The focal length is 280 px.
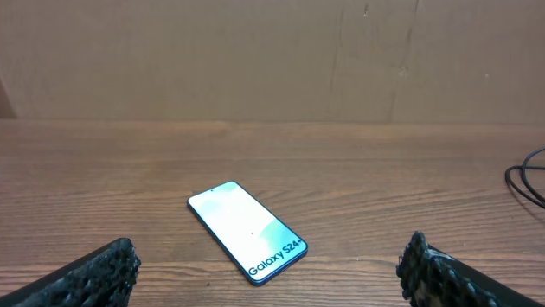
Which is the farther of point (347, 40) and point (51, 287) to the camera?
point (347, 40)

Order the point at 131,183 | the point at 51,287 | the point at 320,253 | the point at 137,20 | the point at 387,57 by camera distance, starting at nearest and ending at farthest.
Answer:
the point at 51,287
the point at 320,253
the point at 131,183
the point at 137,20
the point at 387,57

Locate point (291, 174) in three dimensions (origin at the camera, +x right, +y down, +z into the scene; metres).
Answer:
(0.030, 0.033, 0.443)

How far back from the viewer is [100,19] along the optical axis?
19.86 inches

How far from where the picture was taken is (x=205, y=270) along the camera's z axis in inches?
11.22

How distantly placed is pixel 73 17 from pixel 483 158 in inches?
30.88

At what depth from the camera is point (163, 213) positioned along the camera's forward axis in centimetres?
35.7

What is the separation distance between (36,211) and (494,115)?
891 millimetres

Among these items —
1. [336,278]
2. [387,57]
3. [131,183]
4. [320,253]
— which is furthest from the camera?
[387,57]

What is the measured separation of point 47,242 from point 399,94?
0.651 metres

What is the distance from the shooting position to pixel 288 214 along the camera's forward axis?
36.1 cm

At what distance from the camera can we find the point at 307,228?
1.116ft

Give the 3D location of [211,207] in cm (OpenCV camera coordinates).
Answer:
(-7.7, 6.9, 35.5)

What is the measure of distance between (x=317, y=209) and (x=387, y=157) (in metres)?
0.205

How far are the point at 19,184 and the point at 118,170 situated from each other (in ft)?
0.422

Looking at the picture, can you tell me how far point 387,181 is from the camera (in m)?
0.435

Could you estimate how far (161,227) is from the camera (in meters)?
0.334

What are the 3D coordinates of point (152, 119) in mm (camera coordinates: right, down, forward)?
(-255, -72, 599)

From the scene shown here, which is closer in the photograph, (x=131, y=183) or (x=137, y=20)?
(x=131, y=183)

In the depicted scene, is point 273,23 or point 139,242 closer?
point 139,242

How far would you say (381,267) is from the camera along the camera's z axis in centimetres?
29.5

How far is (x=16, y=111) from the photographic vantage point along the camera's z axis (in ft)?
1.891

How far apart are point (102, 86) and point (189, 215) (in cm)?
38.0
